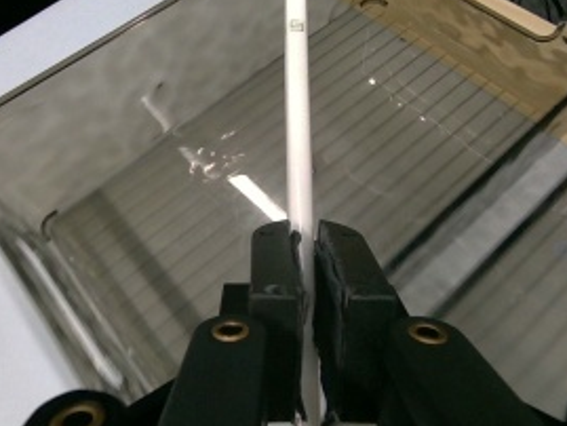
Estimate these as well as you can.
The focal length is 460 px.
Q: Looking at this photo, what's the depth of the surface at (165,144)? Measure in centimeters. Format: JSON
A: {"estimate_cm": 26.0}
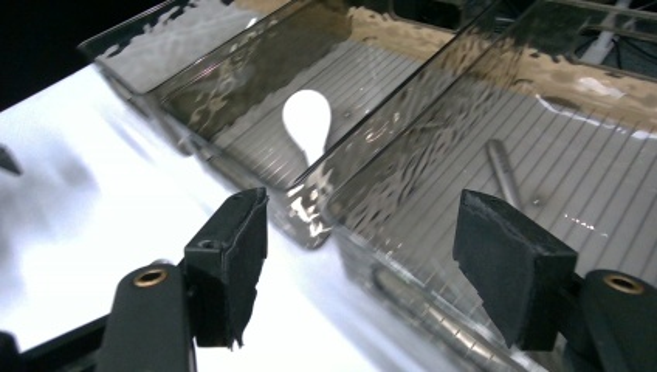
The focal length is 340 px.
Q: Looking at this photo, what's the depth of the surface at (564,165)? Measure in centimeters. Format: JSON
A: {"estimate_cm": 25.4}
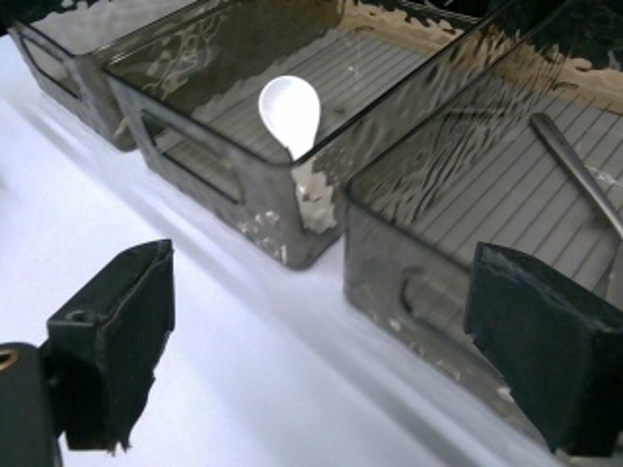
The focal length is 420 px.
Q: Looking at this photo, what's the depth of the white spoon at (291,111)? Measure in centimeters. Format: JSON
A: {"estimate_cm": 29.7}
